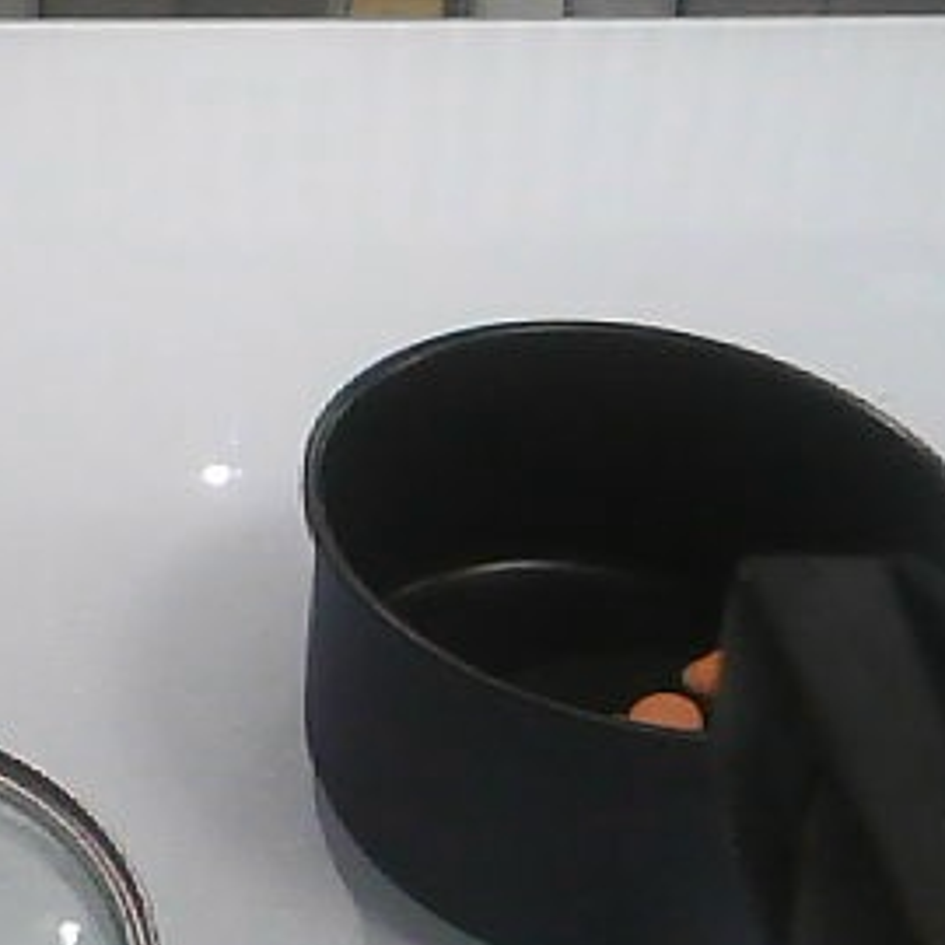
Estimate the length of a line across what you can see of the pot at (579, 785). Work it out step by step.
Actual size ~ 17.1 cm
Edges: (414, 897), (762, 354)
Size in pixels = sqrt((762 - 414)**2 + (897 - 354)**2) = 645 px
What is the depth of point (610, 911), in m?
0.383
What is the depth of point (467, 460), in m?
0.504
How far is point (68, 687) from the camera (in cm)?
47.6
